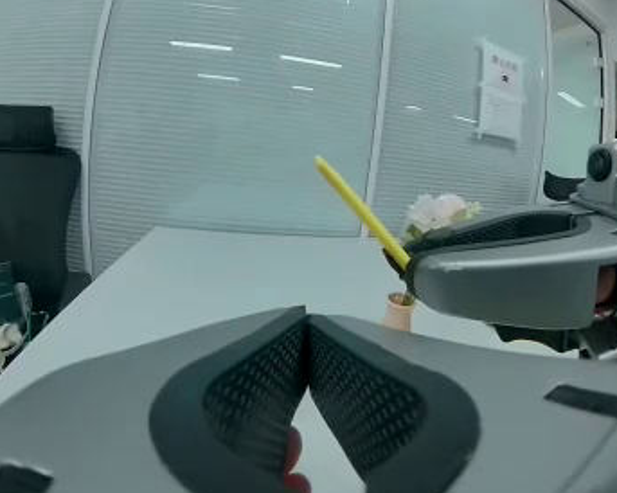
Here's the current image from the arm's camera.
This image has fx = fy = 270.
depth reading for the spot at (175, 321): 0.49 metres
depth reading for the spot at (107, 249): 0.96 metres
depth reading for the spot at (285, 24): 0.76 metres
